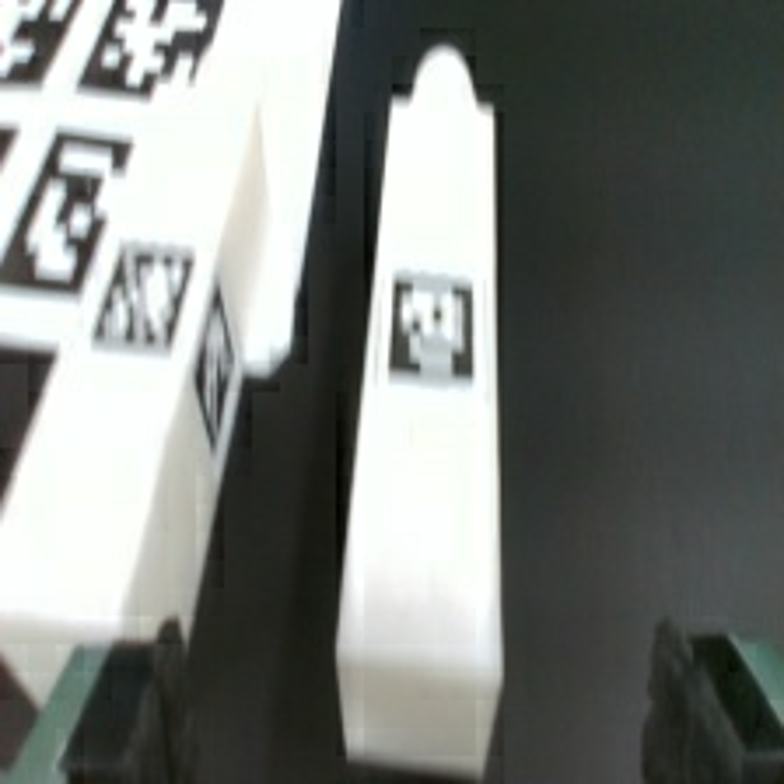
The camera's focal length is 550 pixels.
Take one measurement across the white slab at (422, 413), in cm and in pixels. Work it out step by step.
True size ≈ 2.9 cm
Opposite edges: (362, 413), (495, 413)
Size in the image = 495 − 362 = 133 px
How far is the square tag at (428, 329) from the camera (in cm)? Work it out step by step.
True size ≈ 1.8 cm
Opposite edges: (393, 329), (470, 329)
Size in the image = 470 − 393 = 77 px
Distance = focal length × true size ÷ size in the image = 550 × 1.8 ÷ 77 = 12.9 cm
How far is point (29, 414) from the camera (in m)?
0.160
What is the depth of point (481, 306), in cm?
13.2
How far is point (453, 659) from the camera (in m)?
0.098
